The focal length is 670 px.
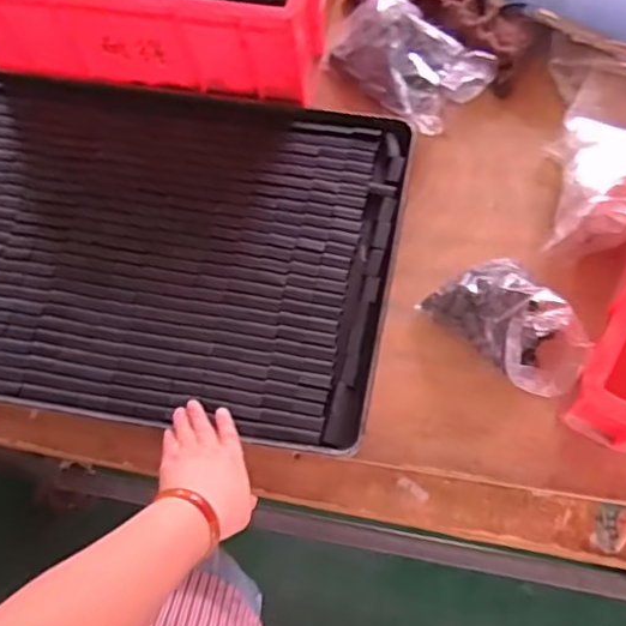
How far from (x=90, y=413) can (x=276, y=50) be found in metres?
0.42

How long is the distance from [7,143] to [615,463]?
761 mm

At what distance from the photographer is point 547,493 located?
0.63 metres

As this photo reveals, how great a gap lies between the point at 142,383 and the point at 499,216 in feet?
1.40

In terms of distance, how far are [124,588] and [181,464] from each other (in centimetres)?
18.3

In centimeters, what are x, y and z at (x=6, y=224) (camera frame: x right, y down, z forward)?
(-33.5, -9.2, 79.1)

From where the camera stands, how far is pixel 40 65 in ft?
2.79

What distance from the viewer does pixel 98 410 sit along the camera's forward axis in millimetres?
701

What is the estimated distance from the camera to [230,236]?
75.4cm

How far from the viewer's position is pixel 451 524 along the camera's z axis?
2.090 ft

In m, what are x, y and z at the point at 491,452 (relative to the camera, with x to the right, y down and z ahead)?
(0.178, 0.140, 0.641)

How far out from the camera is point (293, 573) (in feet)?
4.10

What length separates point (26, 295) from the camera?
0.76 metres

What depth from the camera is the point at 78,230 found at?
77.5cm

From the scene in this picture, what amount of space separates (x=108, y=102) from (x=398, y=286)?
1.345 feet

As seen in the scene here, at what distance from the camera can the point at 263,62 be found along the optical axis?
29.86 inches

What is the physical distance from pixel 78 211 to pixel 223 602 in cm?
45.1

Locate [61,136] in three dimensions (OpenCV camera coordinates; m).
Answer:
(-0.281, -0.194, 0.818)
